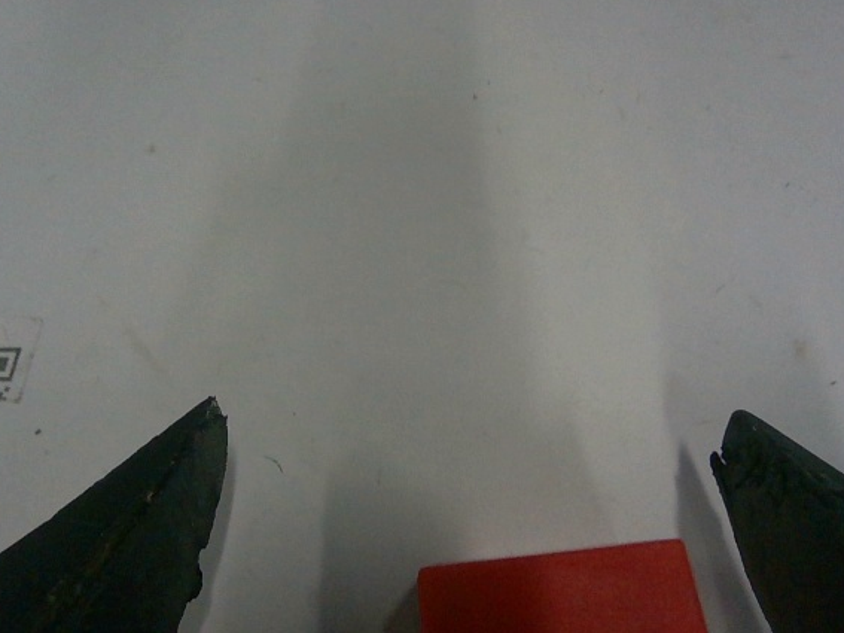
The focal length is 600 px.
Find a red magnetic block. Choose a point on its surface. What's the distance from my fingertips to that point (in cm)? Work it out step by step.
Where the fingertips would meet: pixel (471, 425), depth ≈ 10.1 cm
Red magnetic block: pixel (555, 589), depth ≈ 8.1 cm
Forward = object depth − fingertip depth = 8.1 − 10.1 = -2.0 cm
Right of the fingertips ≈ 1.0 cm
Down from the fingertips ≈ 1.8 cm
Straight-line distance = √(forward² + right² + down²) = √((-2.0)² + 1.0² + 1.8²) = 2.9 cm
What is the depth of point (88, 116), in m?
0.16
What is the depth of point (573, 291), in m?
0.13
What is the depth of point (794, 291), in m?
0.13
